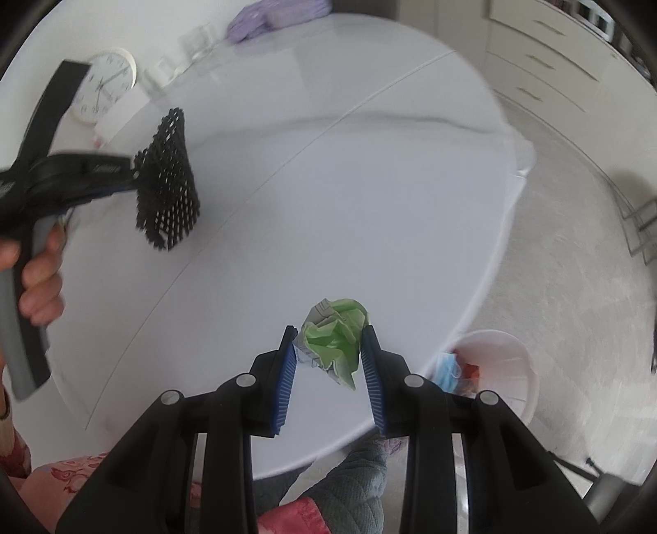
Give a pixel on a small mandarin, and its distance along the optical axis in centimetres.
I can't spot any small mandarin.
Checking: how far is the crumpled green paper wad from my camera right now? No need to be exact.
about 11 cm
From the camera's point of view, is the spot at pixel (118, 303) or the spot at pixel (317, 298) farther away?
the spot at pixel (118, 303)
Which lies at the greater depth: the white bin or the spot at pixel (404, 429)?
the white bin
